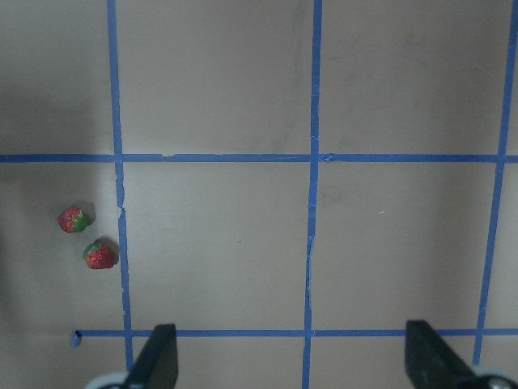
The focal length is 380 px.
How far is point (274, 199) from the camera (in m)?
0.479
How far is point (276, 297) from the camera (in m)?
0.501
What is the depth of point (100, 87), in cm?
45.3
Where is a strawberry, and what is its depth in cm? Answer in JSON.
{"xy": [98, 255], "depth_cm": 46.1}
